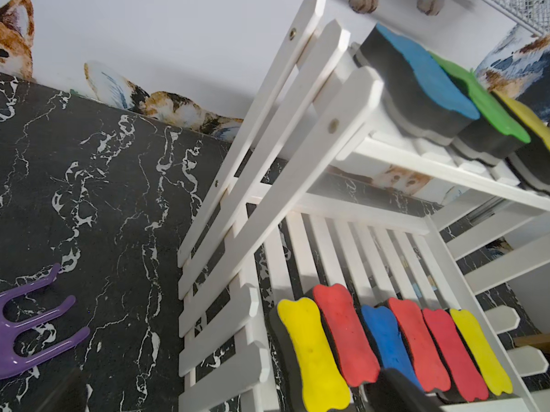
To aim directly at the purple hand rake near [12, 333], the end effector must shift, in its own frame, down.
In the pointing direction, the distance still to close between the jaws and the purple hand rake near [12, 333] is 13.4 cm.
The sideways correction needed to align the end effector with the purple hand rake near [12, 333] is 19.3 cm left.
